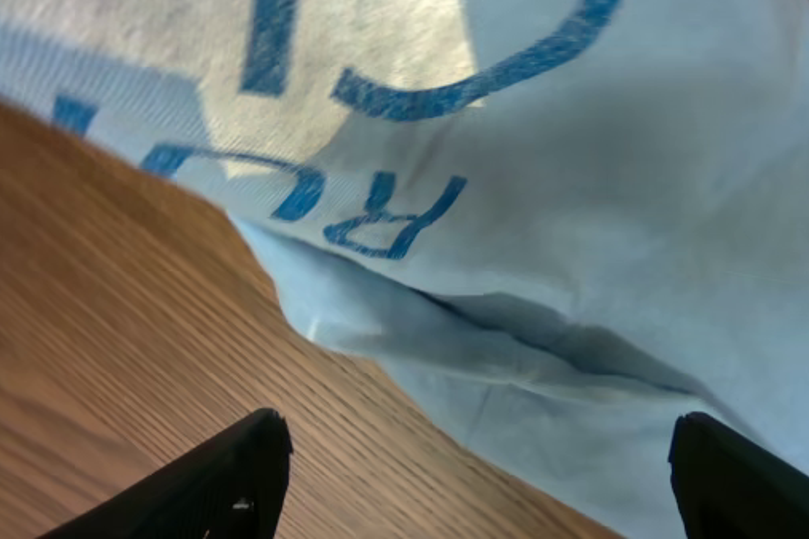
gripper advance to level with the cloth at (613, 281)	3.2 in
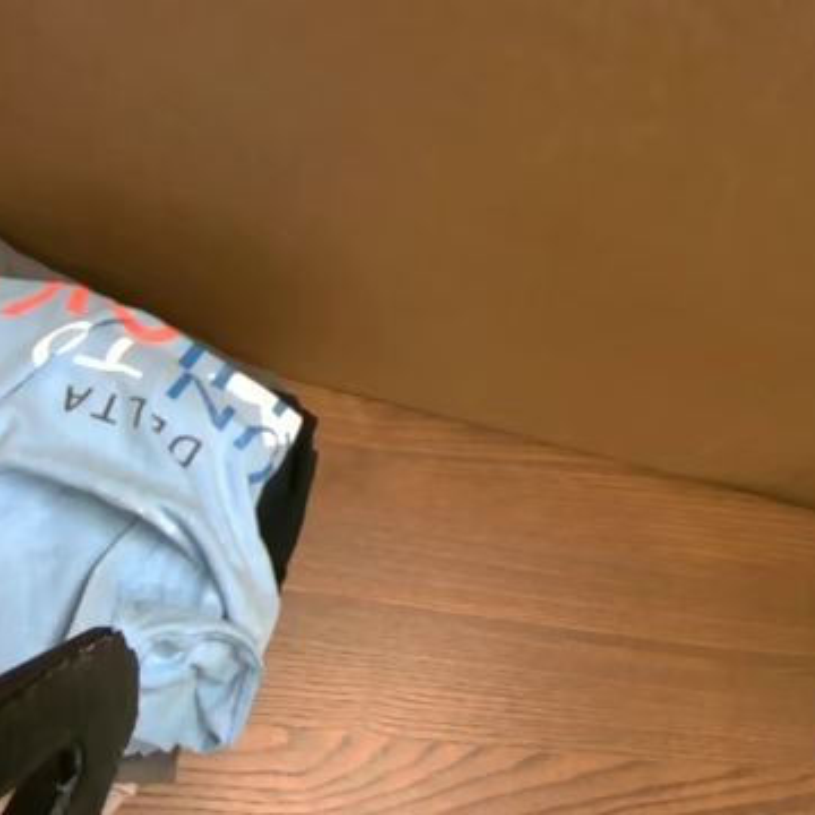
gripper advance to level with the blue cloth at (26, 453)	7.8 in
